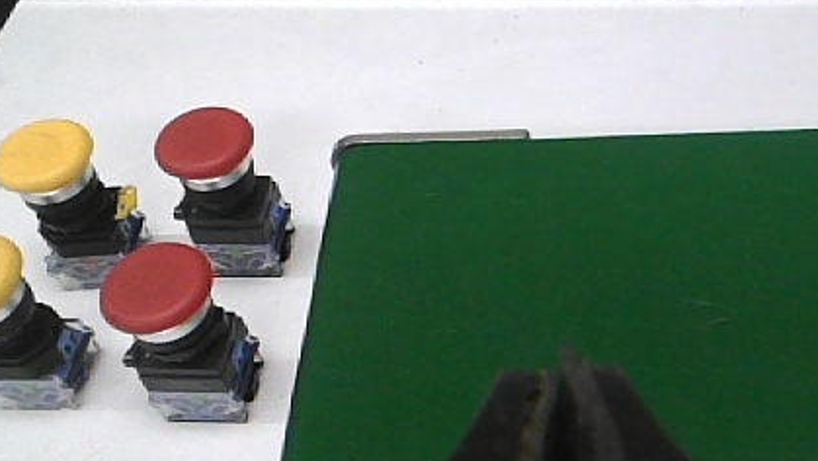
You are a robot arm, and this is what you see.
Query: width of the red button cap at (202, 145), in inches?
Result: Around 1.5 in, I'd say.
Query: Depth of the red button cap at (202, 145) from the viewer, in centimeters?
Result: Looks like 37.7 cm.
